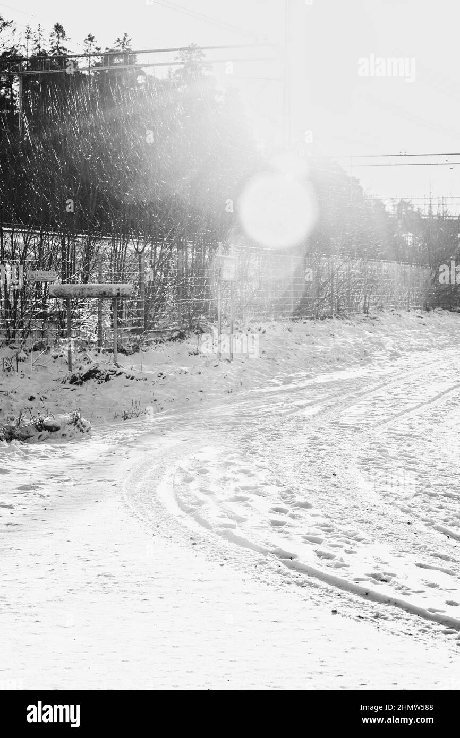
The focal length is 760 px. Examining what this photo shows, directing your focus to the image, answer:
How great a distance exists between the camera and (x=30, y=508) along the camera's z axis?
6895 mm

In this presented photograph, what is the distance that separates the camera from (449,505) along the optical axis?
6676mm

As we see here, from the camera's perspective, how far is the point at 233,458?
8688 millimetres

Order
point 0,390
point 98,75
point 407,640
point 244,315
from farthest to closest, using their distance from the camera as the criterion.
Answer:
1. point 98,75
2. point 244,315
3. point 0,390
4. point 407,640

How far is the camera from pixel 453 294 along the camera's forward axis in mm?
37750

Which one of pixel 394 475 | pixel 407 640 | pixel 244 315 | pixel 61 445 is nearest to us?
pixel 407 640

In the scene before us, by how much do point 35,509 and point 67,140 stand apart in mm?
14079

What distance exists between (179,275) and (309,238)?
381 inches

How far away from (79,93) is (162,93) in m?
2.57

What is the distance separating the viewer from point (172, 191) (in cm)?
1930

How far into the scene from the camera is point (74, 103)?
805 inches

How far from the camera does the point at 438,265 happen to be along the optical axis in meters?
38.3

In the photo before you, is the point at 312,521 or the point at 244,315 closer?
the point at 312,521

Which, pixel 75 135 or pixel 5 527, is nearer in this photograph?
pixel 5 527

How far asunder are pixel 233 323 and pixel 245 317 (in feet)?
7.99

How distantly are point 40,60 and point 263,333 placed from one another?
1325cm

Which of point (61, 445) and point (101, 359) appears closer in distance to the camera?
point (61, 445)

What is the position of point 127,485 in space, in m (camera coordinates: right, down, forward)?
(-1.03, 1.17, 7.66)

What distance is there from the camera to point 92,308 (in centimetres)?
1617

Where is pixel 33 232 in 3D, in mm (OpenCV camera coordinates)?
(-4094, -2842, 15906)

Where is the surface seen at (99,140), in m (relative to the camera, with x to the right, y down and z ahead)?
(-3.31, -5.77, 19.30)

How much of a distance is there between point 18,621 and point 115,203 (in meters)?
15.2

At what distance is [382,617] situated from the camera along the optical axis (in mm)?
4473
